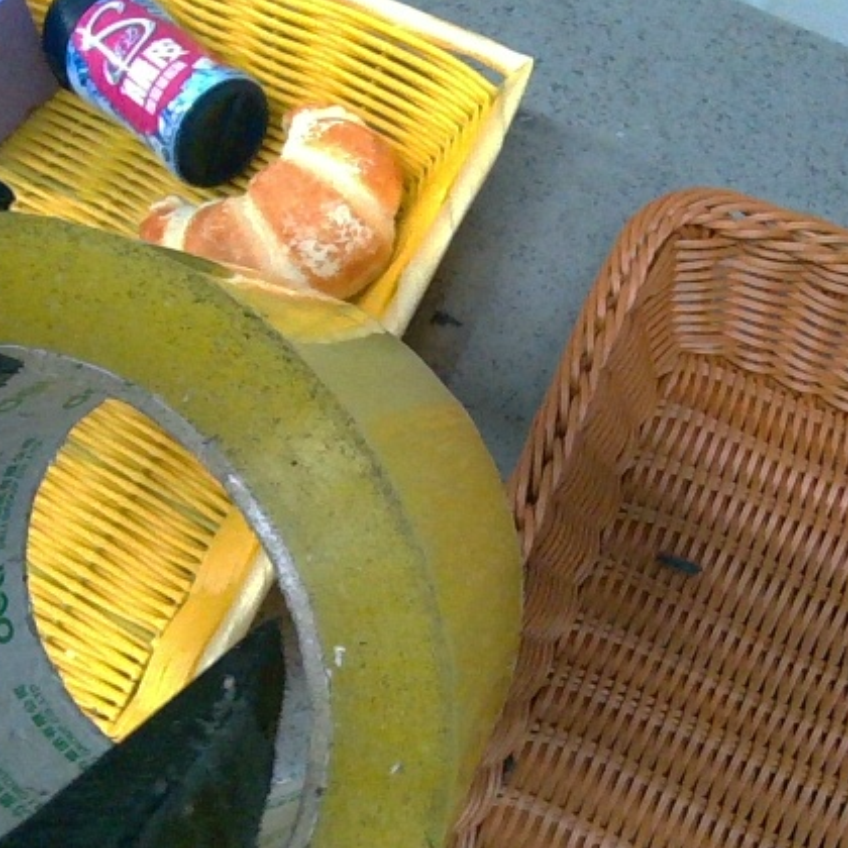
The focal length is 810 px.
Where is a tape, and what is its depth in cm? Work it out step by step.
Position in the image: (358, 471)
Edges: (59, 222), (449, 823)
Span in pixels = √((449 − 59)² + (823 − 222)²) = 716 px
Physical span ≈ 8.1 cm
Depth = focal length × physical span ÷ span in pixels = 810 × 8.1 ÷ 716 = 9.2 cm
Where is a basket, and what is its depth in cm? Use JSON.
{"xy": [802, 431], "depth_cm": 30.8}
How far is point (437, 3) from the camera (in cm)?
37.8
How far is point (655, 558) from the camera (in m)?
0.291
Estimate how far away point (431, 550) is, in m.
0.090
